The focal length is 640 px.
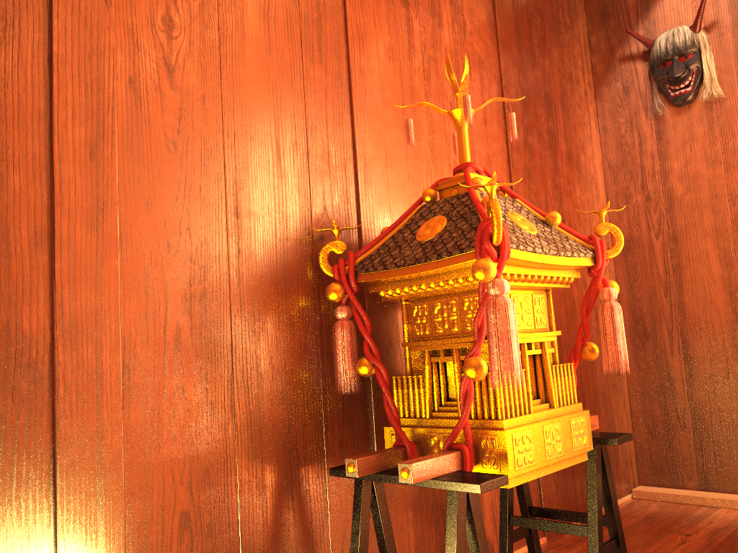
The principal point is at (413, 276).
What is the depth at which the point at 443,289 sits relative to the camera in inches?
60.5

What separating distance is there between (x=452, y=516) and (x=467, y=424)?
204 millimetres

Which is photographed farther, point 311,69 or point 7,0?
point 311,69

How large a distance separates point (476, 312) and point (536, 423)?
0.29 metres

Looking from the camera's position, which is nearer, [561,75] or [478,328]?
[478,328]

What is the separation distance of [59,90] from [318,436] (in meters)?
0.98

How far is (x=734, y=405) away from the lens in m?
2.64

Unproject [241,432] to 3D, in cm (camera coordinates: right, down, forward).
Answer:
(-40, 36, 147)

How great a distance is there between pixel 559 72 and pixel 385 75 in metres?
1.18

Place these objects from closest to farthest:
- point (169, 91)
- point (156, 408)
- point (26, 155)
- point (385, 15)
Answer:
point (26, 155) → point (156, 408) → point (169, 91) → point (385, 15)

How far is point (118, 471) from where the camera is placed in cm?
126

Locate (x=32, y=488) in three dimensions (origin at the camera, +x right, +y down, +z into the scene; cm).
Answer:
(-69, 38, 116)

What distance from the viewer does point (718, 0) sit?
9.00 ft

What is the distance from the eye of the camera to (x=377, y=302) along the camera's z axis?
1.84m

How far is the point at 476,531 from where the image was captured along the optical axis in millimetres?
1322

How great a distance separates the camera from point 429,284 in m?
1.54

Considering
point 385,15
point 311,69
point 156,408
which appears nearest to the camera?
point 156,408

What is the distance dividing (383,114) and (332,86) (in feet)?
0.67

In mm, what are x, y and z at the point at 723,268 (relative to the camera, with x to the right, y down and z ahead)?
(1307, -35, 2689)

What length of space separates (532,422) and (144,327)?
89cm

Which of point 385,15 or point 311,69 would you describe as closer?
point 311,69

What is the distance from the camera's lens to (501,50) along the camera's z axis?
2521mm

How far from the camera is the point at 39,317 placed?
120 cm
